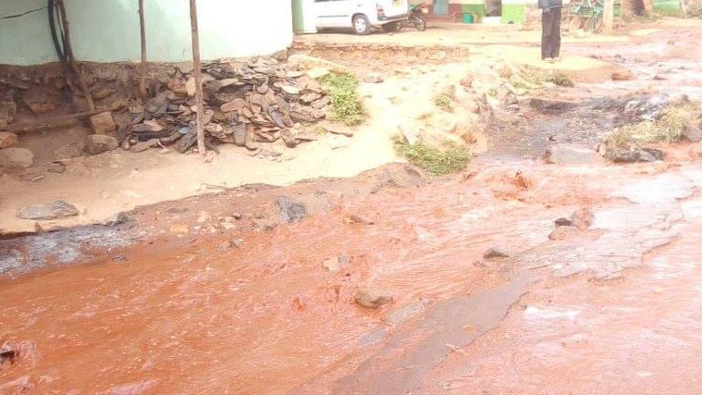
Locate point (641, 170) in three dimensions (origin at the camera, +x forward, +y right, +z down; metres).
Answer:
(8.02, 3.29, -0.30)

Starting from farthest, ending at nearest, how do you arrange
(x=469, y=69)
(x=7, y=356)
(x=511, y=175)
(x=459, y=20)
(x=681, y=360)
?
(x=459, y=20)
(x=469, y=69)
(x=511, y=175)
(x=7, y=356)
(x=681, y=360)

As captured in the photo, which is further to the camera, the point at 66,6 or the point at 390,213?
the point at 66,6

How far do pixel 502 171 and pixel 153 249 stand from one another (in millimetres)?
4186

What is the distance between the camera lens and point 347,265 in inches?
232

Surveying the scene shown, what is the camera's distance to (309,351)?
4461 mm

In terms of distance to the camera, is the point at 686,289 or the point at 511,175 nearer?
the point at 686,289

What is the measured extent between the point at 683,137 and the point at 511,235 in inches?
166

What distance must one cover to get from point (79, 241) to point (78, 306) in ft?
4.72

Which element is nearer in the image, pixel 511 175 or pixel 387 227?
pixel 387 227

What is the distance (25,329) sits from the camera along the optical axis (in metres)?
4.93

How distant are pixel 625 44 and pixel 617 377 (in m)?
17.4

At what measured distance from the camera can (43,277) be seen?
5.93 meters

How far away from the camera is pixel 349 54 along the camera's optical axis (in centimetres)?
1400

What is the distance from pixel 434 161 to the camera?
8851mm

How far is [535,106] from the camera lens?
11934 mm

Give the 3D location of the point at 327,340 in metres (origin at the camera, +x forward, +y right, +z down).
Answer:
(4.59, -0.15, 0.93)

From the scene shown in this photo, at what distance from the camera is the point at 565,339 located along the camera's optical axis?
13.5 ft

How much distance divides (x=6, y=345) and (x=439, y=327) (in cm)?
279

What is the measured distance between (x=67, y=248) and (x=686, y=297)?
5.11 metres

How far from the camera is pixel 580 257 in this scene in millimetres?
5441

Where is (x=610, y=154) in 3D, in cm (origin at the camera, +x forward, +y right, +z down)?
(865, 317, -52)

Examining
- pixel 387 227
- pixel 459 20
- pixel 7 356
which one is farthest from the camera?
pixel 459 20
